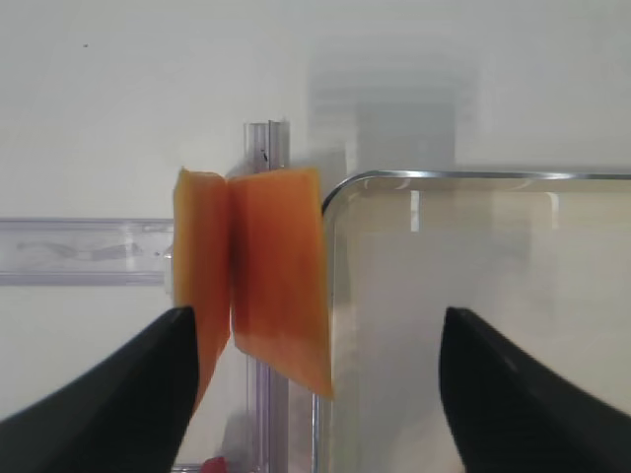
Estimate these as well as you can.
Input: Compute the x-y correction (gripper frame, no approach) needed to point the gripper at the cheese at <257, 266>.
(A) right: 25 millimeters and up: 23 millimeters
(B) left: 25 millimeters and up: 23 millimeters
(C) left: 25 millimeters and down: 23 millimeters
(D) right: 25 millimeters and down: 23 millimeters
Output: C
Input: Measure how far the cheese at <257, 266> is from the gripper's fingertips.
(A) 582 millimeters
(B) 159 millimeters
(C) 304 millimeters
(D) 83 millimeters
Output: D
